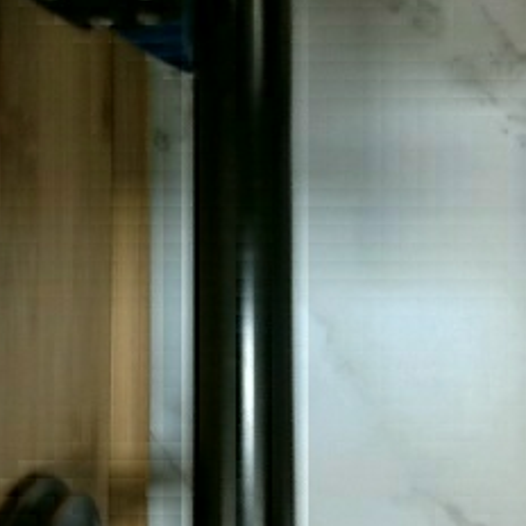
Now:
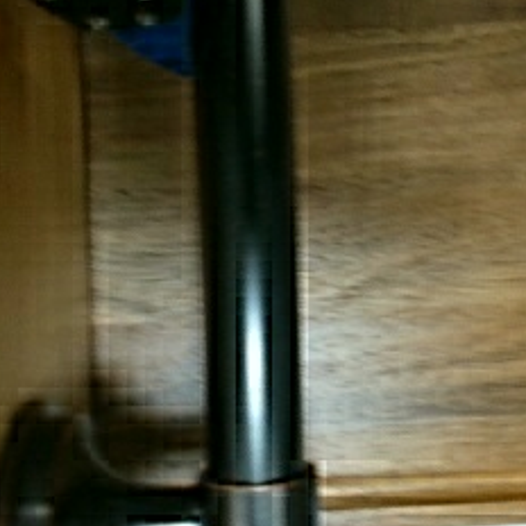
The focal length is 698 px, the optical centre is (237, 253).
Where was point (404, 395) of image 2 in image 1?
out of view
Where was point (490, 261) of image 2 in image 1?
out of view
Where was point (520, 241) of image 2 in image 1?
out of view
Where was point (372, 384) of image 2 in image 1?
out of view
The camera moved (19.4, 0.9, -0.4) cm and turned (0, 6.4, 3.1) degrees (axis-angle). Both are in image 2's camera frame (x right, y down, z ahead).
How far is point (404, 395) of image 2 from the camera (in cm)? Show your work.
Same point in image 1: out of view, so can't triangulate
Depth: about 21.1 cm
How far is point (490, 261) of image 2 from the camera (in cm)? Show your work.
Same point in image 1: out of view, so can't triangulate
Depth: about 21.2 cm
